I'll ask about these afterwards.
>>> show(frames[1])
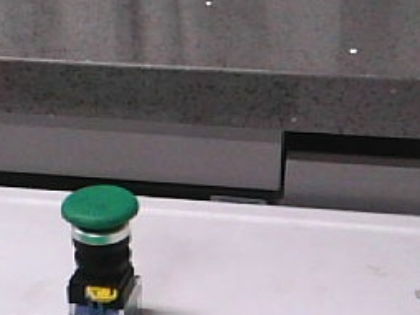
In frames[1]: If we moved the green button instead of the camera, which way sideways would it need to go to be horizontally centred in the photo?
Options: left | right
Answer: right
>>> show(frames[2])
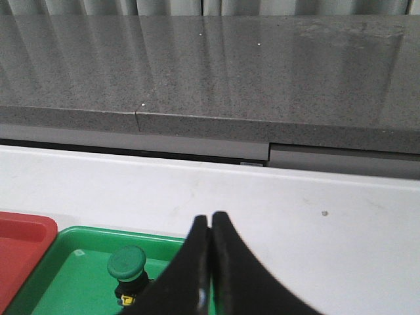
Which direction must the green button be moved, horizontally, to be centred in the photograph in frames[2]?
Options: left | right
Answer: right
